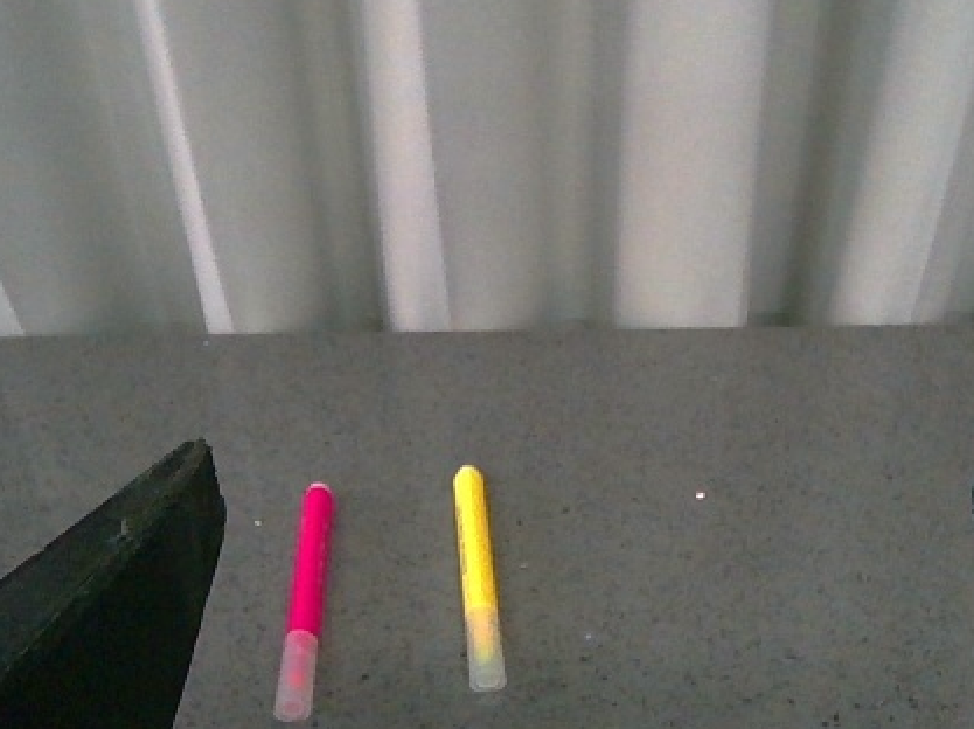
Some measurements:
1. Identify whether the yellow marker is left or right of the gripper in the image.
left
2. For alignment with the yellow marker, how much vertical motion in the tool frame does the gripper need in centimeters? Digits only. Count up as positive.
-28.3
